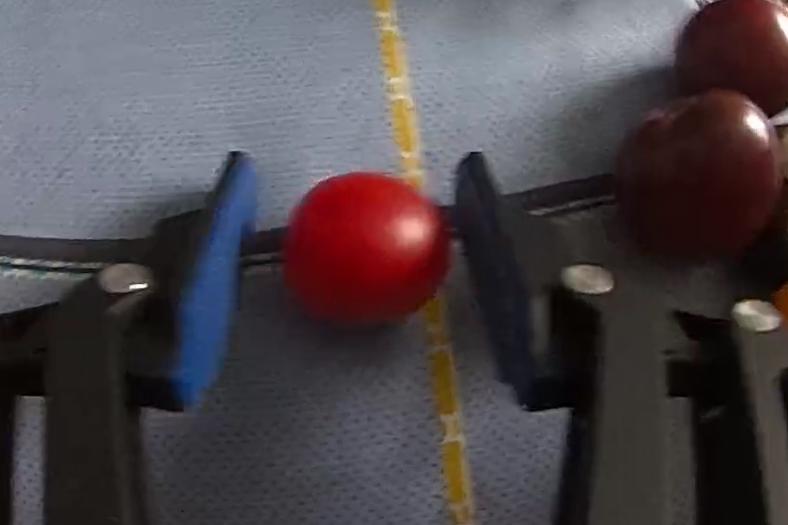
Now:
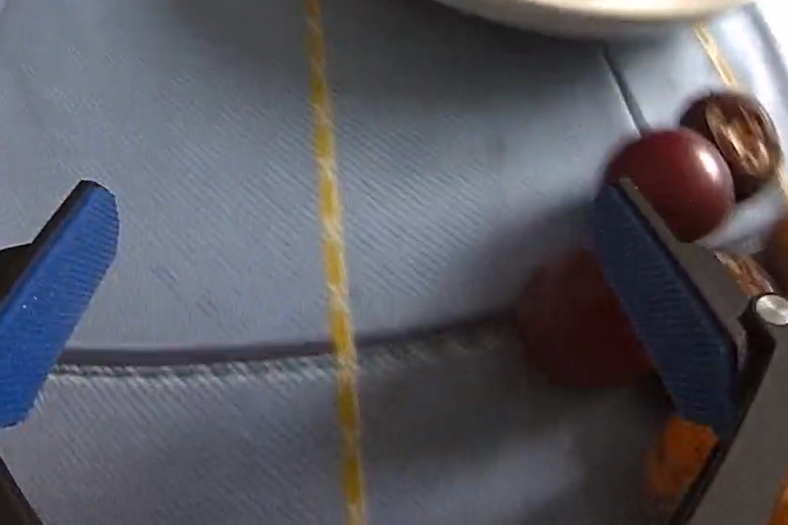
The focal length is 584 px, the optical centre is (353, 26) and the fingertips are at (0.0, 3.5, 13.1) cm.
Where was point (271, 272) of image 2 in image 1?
[332, 137]
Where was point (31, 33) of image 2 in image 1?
out of view
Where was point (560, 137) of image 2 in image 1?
[625, 3]
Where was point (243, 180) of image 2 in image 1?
[292, 35]
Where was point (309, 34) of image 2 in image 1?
out of view
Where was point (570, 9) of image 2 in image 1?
out of view
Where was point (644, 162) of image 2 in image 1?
[725, 25]
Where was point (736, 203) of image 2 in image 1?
out of view
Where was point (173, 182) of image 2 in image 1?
[209, 38]
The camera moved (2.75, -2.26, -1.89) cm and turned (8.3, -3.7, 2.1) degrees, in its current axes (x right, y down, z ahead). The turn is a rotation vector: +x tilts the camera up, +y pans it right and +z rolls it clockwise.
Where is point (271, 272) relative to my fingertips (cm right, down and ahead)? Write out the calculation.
In image 1: (332, 137)
Lens distortion: large, but it mostly cancels out here
Without the rotation = (332, 137) rotated by (-8.3, 3.7, -2.1) degrees = (376, 228)
Disparity in x = 376 - 271 = 105 px
Pixels from centre = 376 - 353 = 23 px
Depth = (focal length × move right - pixels from centre × move ahead) / disparity = (584 × 2.75 - 23 × (-1.89)) / 105 = (1606 - (-43.47)) / 105 = 1649.47 / 105 = 15.7 cm
Right of the camera ≈ -2.4 cm
Down from the camera ≈ 7.1 cm
From the fingertips = (right, down, depth) - fingertips = (-2.4, 7.1, 15.7) - (0.0, 3.5, 13.1) = (-2.4, 3.6, 2.6) cm
If I closed now, would that point be between the fingertips? no
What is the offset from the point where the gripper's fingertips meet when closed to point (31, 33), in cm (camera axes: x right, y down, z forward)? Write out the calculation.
In image 1: out of view, so can't triangulate
Depth by eye ≈ 21.8 cm
Right of the camera ≈ -13.5 cm
Down from the camera ≈ 0.3 cm
From the fingertips = (right, down, depth) - fingertips = (-13.5, 0.3, 21.8) - (0.0, 3.5, 13.1) = (-13.5, -3.2, 8.7) cm
If I closed now, would that point be between the fingertips? no
